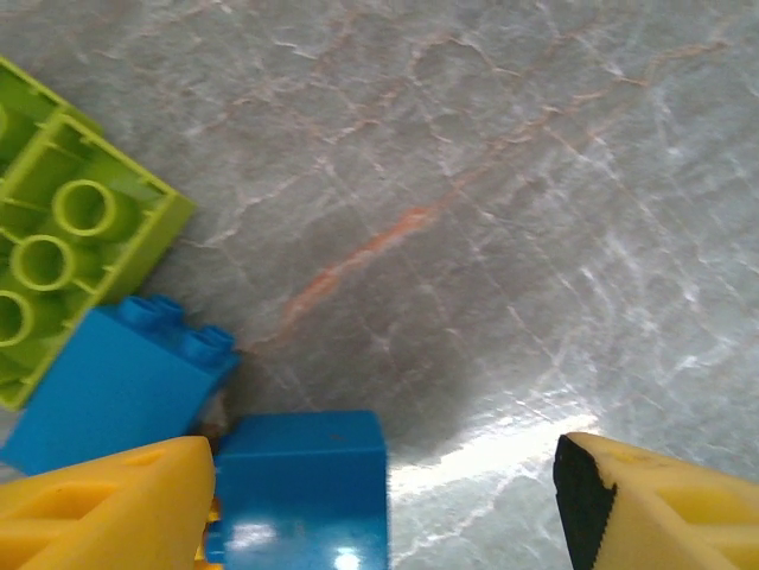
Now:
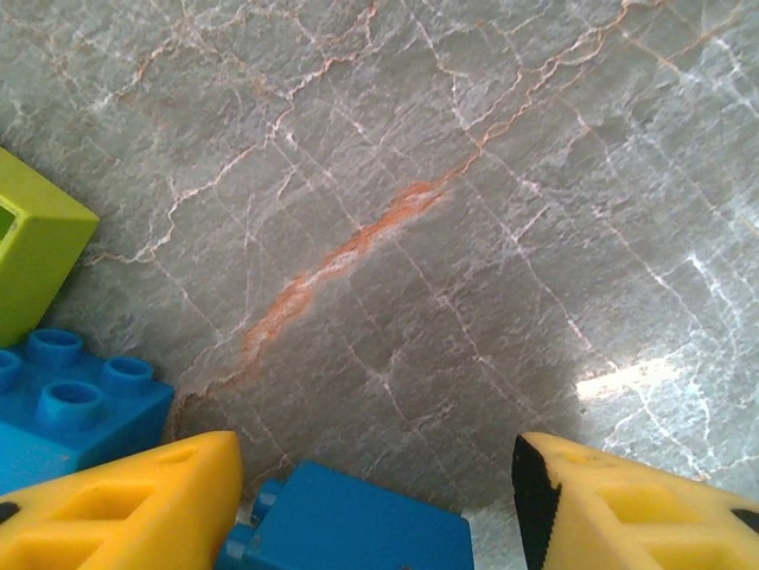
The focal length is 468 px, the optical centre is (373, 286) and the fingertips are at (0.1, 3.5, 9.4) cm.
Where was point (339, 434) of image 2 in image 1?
[349, 383]
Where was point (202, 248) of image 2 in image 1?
[259, 241]
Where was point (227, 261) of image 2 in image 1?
[276, 251]
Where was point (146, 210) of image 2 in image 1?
[219, 210]
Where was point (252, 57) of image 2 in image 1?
[307, 113]
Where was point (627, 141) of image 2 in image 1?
[547, 193]
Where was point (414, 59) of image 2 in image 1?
[417, 127]
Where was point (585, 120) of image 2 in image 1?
[522, 177]
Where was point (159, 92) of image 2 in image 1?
[239, 128]
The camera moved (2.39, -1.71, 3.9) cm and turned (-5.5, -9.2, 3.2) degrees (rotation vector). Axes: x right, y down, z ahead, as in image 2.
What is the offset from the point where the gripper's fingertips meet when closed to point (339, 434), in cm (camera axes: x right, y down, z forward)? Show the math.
Match in image 1: (349, 383)
Lens distortion: small
With the camera's turn undone = (349, 383) rotated by (5.5, 9.2, -3.2) degrees = (428, 336)
Parallax in y = 336 - 434 = -98 px
Pixels from centre = 336 - 286 = 50 px
Depth = (focal length · move down - pixels from centre · move ahead) / parallax = (468 · (-1.71) - 50 · 3.9) / (-98) = (-800.28 - 195) / (-98) = -995.28 / (-98) = 10.2 cm
Right of the camera = (x - centre x) · depth / focal length = (339 - 373) · 10.2 / 468 = -0.7 cm
Down from the camera = (y - centre y) · depth / focal length = (434 - 286) · 10.2 / 468 = 3.2 cm
Offset = (right, down, depth) - fingertips = (-0.7, 3.2, 10.2) - (0.1, 3.5, 9.4) = (-0.8, -0.3, 0.8) cm
Would the fingertips close on that exact spot? maybe
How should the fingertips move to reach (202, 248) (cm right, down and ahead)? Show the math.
Match in image 1: (259, 241)
Lens distortion: small
With the camera's turn undone = (259, 241) rotated by (5.5, 9.2, -3.2) degrees = (332, 201)
Parallax in x = 332 - 202 = 130 px
Pixels from centre = 332 - 373 = -41 px
Depth = (focal length · move right - pixels from centre · move ahead) / parallax = (468 · 2.39 - (-41) · 3.9) / 130 = (1118.52 - (-159.9)) / 130 = 1278.42 / 130 = 9.8 cm
Right of the camera = (x - centre x) · depth / focal length = (202 - 373) · 9.8 / 468 = -3.6 cm
Down from the camera = (y - centre y) · depth / focal length = (248 - 286) · 9.8 / 468 = -0.8 cm
Offset = (right, down, depth) - fingertips = (-3.6, -0.8, 9.8) - (0.1, 3.5, 9.4) = (-3.7, -4.3, 0.4) cm
Would the fingertips close on that exact spot? no
